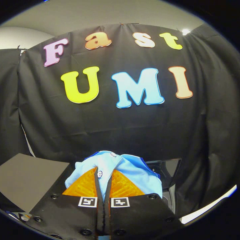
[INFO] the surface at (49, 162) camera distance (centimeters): 34.4
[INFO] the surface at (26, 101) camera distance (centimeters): 68.3
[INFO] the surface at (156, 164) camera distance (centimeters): 30.8
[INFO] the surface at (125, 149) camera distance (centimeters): 85.0
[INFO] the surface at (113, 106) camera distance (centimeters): 81.0
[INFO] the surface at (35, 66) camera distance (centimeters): 64.9
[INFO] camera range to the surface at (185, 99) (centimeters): 73.5
